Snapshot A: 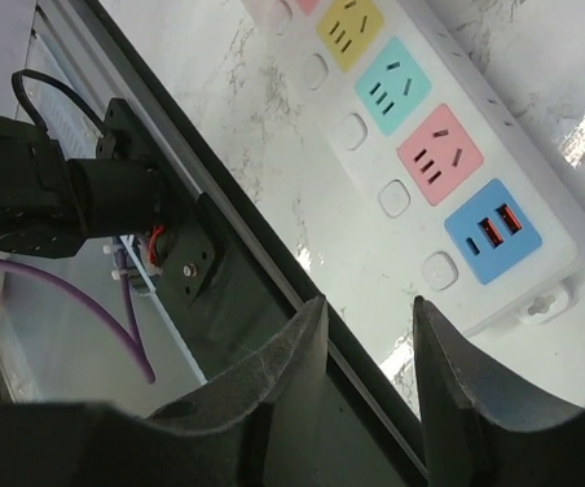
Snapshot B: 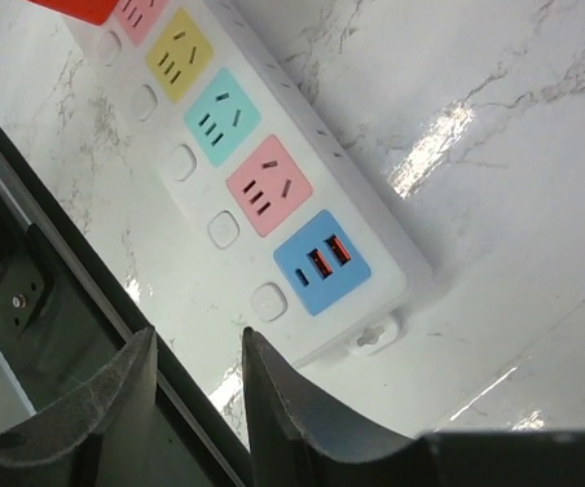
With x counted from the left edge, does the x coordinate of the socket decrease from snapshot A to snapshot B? Yes
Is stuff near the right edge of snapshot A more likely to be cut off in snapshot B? No
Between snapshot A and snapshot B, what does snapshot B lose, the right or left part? Left
